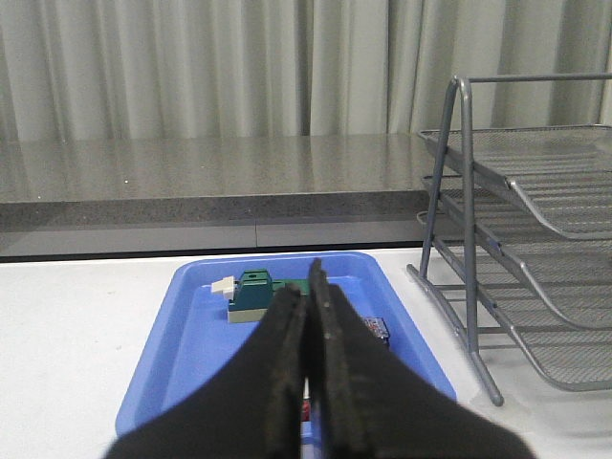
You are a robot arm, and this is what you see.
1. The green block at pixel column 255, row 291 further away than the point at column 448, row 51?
no
